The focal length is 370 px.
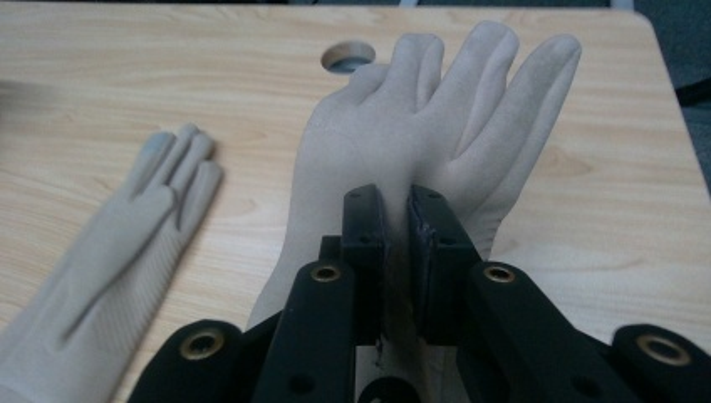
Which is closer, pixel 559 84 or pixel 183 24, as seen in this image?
pixel 559 84

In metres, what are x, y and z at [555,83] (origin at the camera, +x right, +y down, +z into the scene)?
(0.074, -0.044, 0.133)

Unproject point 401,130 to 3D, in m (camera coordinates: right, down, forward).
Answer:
(0.017, -0.026, 0.130)

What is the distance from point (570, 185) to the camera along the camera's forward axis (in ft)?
0.745

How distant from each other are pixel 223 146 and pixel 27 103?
22.5 centimetres

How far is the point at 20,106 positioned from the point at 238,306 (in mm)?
321

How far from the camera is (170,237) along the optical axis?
0.743 feet

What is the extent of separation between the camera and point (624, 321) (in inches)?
7.09

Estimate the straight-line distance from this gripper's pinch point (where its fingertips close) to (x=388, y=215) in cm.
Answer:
0.6

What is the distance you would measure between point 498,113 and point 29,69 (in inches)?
18.66

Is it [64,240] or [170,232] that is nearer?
[170,232]

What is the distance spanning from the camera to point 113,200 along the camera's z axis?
247 mm

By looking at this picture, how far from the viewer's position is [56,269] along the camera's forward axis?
23.6cm

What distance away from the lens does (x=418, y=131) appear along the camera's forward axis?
0.129 meters

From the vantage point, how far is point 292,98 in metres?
0.304

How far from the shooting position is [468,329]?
74mm

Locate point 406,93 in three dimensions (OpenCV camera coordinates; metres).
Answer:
(0.021, -0.044, 0.148)

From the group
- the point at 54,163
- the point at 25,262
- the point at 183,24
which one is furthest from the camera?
the point at 183,24

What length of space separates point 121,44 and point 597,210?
0.463 meters

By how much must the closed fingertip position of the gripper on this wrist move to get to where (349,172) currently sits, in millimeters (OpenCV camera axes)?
(-11, -20, 27)

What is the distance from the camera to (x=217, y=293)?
0.709 feet

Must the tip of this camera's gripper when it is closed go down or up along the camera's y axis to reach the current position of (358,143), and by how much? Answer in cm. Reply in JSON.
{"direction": "up", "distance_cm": 3.0}

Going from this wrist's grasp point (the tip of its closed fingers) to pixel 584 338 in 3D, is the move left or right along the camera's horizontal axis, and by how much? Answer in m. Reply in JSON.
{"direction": "right", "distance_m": 0.026}

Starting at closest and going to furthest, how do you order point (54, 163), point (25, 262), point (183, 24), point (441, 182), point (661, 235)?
point (441, 182)
point (661, 235)
point (25, 262)
point (54, 163)
point (183, 24)

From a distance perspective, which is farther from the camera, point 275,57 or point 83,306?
point 275,57

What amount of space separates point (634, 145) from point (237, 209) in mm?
268

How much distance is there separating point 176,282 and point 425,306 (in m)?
0.191
